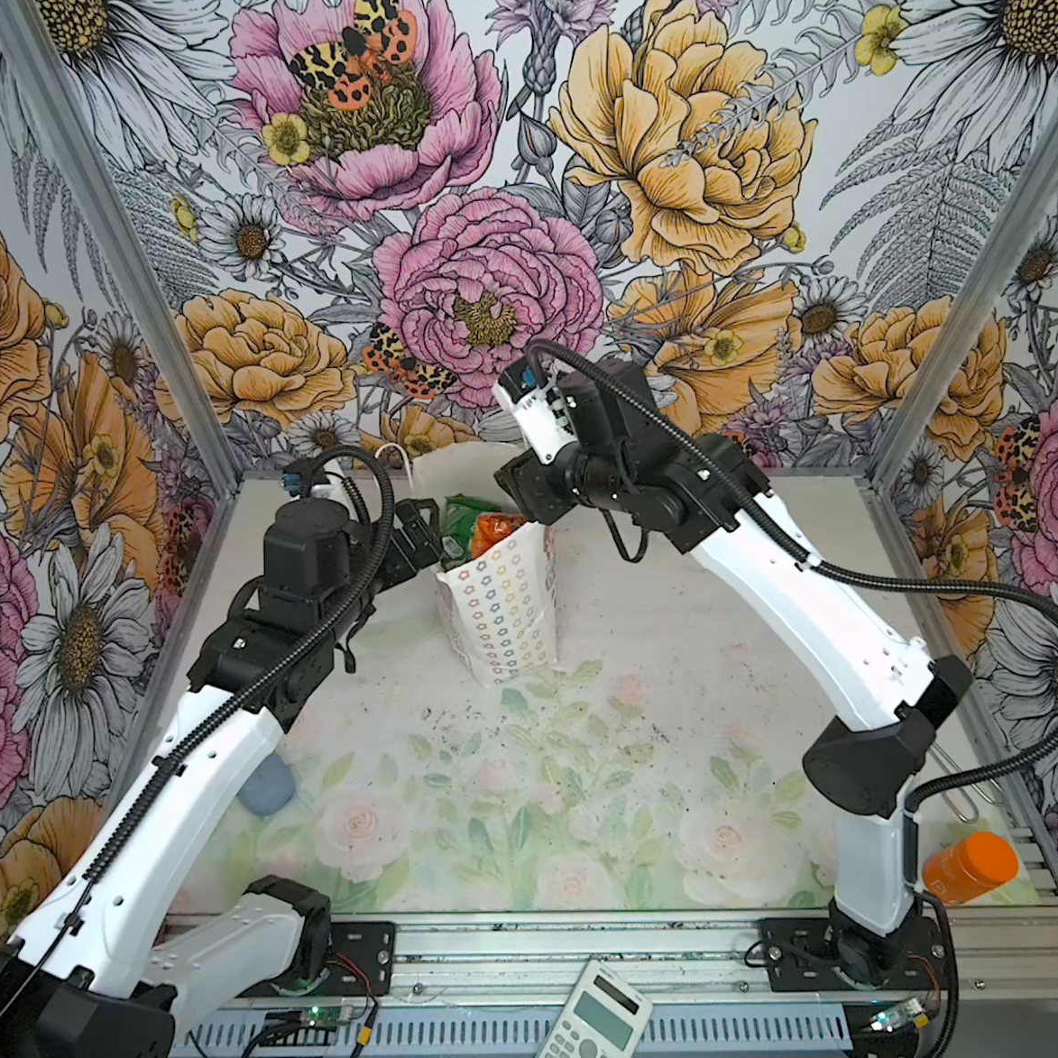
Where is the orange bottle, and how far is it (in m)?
(978, 864), 0.724 m
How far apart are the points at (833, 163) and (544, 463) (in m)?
0.603
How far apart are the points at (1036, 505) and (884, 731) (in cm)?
63.5
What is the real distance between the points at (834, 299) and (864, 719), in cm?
75.4
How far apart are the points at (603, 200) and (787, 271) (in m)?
0.293
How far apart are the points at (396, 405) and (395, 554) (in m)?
0.586
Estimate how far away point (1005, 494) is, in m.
0.966
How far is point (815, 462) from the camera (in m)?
1.287
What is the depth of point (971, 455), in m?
1.039
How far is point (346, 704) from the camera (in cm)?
95.4
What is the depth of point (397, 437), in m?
1.218
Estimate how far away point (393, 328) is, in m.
1.052
